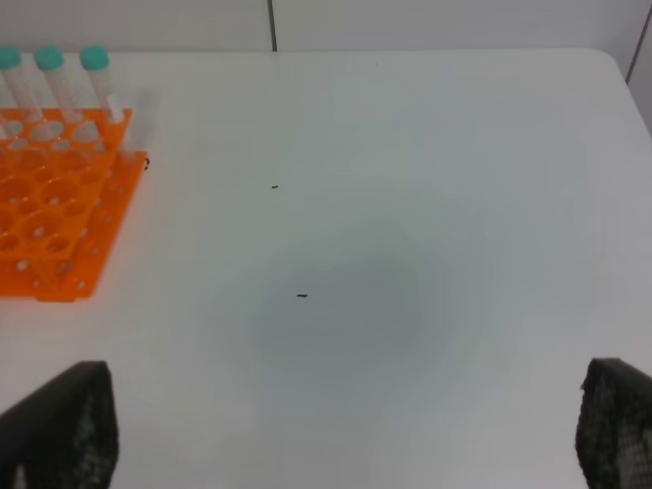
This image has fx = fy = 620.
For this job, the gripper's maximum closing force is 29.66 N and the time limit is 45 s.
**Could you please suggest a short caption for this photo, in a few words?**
Orange tube rack on a white table

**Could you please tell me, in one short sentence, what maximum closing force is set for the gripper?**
The gripper's maximum closing force is set to 29.66 N.

**From where this photo was taken, how far away is the rack @ (x=51, y=214)?**
47.5 cm

**Nearer to camera: the spot at pixel (x=30, y=131), or the spot at pixel (x=478, y=116)?**
the spot at pixel (x=30, y=131)

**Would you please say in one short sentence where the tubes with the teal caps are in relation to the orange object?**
The teal-capped tubes are standing in the back row of the orange rack.

**For this image, determine the depth of the spot at pixel (x=62, y=356).**
44.0 cm

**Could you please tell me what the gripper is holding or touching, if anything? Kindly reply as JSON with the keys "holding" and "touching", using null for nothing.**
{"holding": null, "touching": null}

